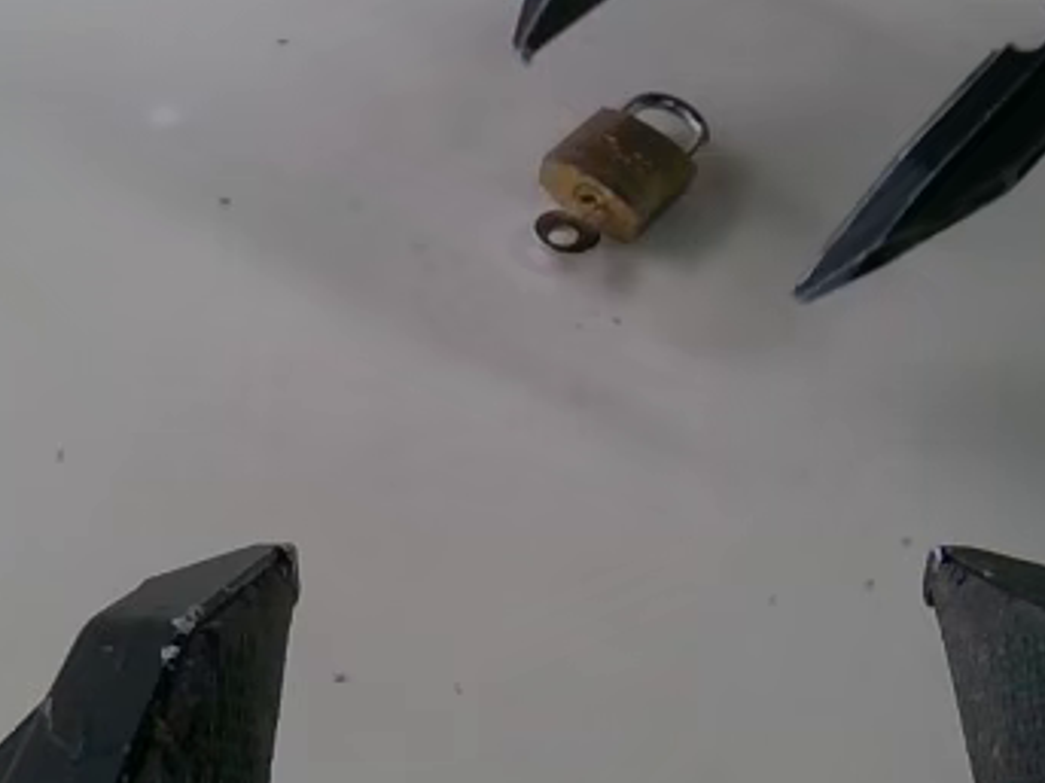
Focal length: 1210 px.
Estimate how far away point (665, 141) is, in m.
0.244
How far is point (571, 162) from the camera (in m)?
0.234
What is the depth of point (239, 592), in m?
0.085
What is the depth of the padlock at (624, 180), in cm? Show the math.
Real span: about 2.4 cm
Endpoints: (574, 130), (660, 217)
Span in the image = sqrt((660 - 574)^2 + (217 - 130)^2) = 122 px
Depth = focal length * real span / span in the image = 1210 * 2.4 / 122 = 23.8 cm
